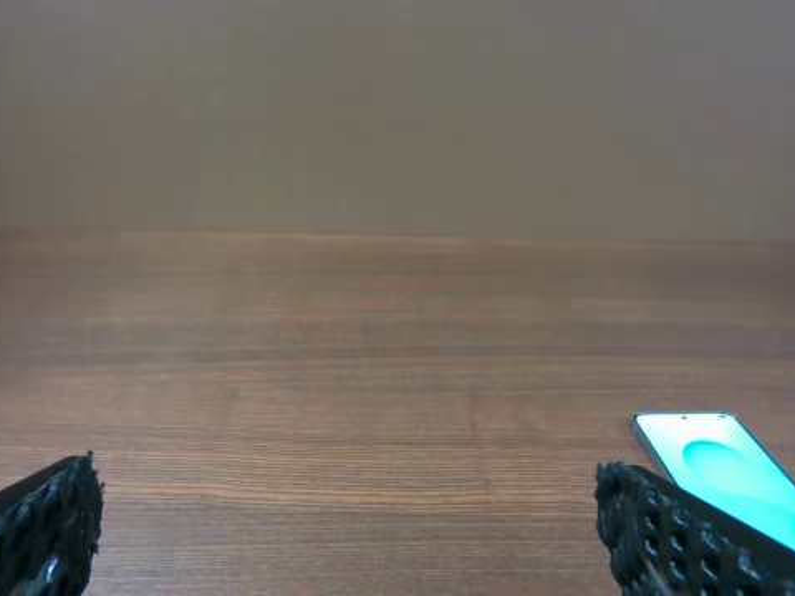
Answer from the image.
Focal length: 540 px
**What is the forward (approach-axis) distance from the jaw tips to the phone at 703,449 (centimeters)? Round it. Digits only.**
19

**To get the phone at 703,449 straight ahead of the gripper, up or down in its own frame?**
down

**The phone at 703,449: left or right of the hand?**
right

